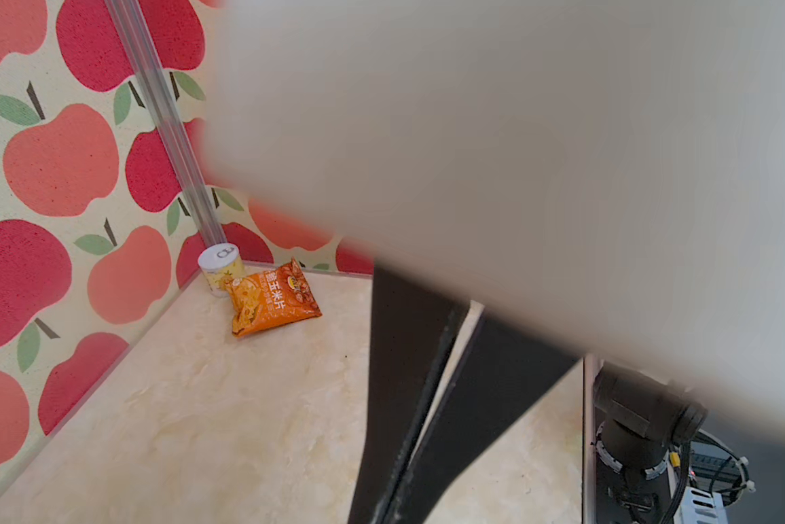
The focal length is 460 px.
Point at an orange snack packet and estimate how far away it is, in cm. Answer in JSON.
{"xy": [271, 297], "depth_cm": 76.3}
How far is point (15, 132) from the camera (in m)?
0.626
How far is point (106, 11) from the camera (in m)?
0.724
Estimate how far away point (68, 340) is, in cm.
72.0
